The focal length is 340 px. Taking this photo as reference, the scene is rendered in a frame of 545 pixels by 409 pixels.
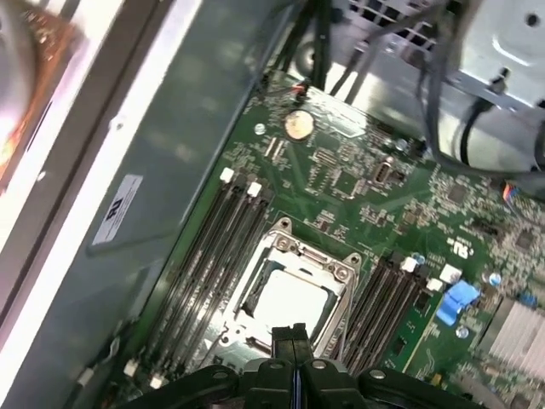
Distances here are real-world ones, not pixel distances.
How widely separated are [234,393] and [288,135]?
174mm

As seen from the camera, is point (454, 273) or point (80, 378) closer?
point (80, 378)

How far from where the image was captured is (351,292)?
23.7 cm

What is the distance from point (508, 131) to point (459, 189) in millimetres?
64

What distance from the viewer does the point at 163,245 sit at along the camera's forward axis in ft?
0.722

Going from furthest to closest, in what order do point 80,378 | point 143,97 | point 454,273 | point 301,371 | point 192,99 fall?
point 454,273 → point 80,378 → point 192,99 → point 301,371 → point 143,97

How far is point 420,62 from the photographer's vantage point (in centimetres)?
24.9

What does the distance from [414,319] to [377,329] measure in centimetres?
2.7

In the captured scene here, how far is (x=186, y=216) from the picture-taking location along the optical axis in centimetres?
23.8

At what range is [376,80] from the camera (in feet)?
0.829

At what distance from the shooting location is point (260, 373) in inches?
4.12

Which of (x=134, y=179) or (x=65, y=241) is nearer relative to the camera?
(x=65, y=241)

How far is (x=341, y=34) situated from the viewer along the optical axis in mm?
256

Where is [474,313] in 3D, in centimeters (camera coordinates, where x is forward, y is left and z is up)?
(23.9, -14.6, -7.5)

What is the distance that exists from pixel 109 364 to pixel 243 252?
121 mm

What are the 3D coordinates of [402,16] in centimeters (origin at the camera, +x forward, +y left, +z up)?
(22.2, -8.7, 12.7)

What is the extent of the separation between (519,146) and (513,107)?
0.356 ft

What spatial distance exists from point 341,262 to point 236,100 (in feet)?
0.428

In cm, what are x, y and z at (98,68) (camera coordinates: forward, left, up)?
(9.0, 4.6, 3.7)

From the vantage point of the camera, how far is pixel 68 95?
258 millimetres

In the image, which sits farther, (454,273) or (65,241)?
(454,273)

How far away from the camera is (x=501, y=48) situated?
156 millimetres

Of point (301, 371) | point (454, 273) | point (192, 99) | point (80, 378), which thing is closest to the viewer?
point (301, 371)
